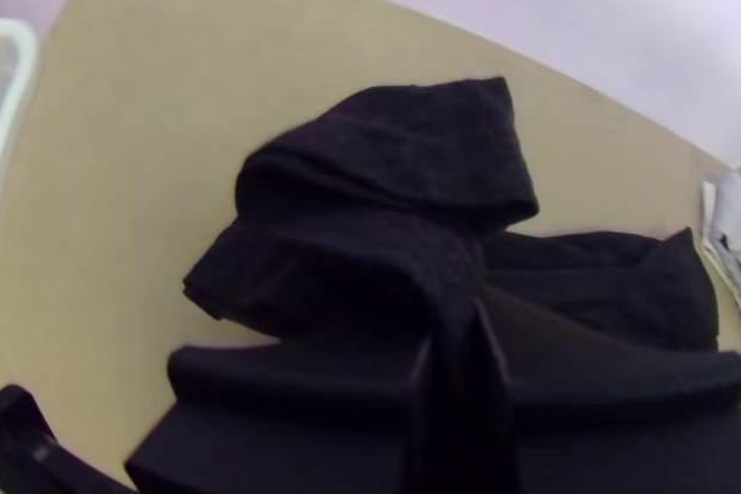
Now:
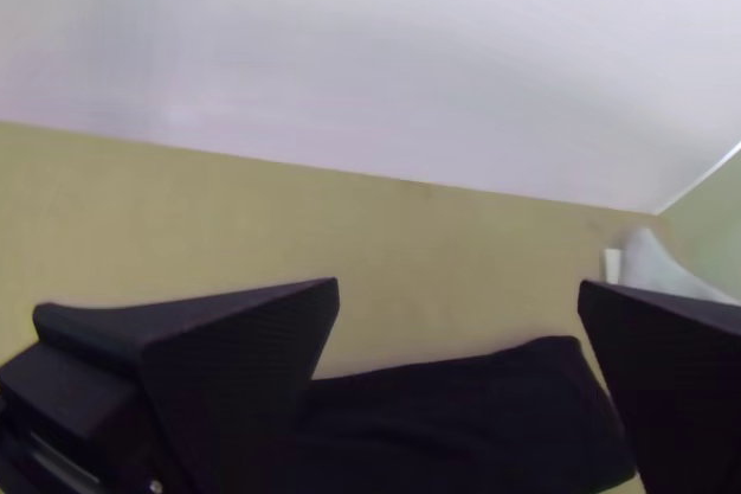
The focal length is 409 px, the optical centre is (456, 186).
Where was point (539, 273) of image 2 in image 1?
[664, 183]
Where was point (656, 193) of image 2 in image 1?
[727, 153]
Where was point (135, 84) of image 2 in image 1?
out of view
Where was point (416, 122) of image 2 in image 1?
[580, 41]
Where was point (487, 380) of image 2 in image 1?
[643, 249]
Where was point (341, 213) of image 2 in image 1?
[549, 98]
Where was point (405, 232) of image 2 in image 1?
[588, 125]
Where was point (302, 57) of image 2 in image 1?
out of view
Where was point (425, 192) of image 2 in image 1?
[597, 98]
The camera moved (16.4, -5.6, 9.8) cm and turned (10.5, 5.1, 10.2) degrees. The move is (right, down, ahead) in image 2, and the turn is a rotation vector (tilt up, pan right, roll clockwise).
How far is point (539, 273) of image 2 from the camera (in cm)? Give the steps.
In image 1: (664, 183)
Lens distortion: too large to triangulate
Depth: about 48.2 cm
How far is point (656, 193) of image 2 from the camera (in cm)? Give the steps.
In image 1: (727, 153)
Lens distortion: too large to triangulate
Depth: about 101.1 cm
